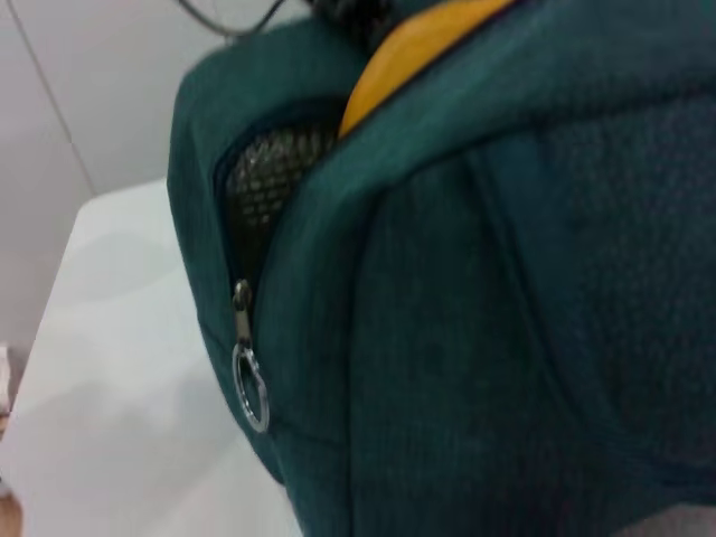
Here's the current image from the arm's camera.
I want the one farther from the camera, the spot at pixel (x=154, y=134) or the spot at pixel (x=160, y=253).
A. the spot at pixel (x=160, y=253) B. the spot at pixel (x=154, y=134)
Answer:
B.
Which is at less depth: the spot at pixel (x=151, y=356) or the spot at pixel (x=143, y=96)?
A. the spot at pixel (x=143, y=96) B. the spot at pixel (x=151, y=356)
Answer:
B.
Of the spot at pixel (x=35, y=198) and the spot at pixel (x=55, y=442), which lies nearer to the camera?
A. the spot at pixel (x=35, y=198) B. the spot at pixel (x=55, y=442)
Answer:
B.
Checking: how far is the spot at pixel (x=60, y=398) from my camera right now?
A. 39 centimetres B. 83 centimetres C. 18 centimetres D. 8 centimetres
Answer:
A.
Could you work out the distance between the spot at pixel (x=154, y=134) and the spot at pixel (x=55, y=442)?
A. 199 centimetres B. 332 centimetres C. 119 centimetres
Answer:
C.
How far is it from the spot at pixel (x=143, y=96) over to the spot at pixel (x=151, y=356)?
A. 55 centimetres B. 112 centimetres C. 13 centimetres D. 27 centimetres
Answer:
B.
